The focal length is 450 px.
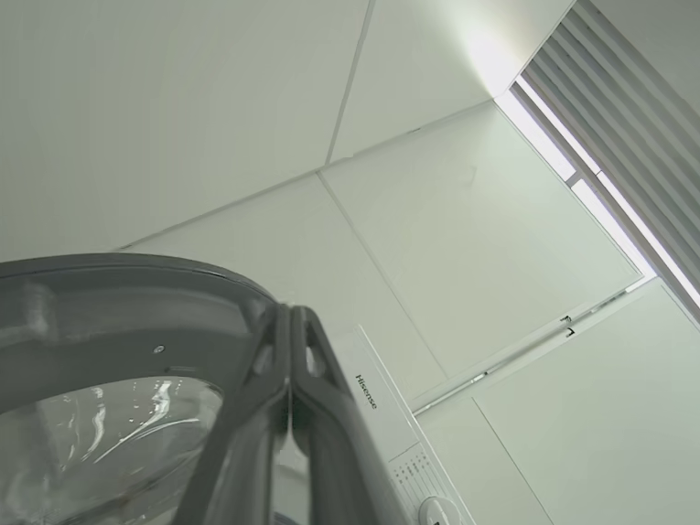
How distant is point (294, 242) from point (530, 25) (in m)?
0.803

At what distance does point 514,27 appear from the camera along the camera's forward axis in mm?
1122

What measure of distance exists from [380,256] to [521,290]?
0.373 m

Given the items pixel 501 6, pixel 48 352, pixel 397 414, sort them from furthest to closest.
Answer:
pixel 501 6
pixel 397 414
pixel 48 352

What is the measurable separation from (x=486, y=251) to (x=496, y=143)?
353 mm

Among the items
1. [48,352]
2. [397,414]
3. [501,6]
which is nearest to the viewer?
[48,352]

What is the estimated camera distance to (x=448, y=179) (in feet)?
4.337

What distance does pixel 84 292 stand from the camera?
21.8cm

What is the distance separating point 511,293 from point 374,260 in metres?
0.362

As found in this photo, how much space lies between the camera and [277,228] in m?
1.196

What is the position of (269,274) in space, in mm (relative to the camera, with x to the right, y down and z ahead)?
(-205, 36, 1147)

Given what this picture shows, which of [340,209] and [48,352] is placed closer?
[48,352]

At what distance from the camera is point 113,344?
23.7 centimetres

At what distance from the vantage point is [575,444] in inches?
43.56

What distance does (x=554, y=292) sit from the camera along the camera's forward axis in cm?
124.6

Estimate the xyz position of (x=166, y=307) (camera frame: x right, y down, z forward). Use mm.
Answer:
(-104, 27, 248)

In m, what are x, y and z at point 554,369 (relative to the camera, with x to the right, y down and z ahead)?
(0.490, 0.261, 1.161)

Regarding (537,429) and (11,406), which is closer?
(11,406)

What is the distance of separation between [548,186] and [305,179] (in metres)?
0.699

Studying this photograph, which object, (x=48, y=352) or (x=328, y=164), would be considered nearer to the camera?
(x=48, y=352)

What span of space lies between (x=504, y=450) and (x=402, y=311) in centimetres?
38.1

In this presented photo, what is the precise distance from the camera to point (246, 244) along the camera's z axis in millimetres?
1169

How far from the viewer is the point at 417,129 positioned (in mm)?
1361
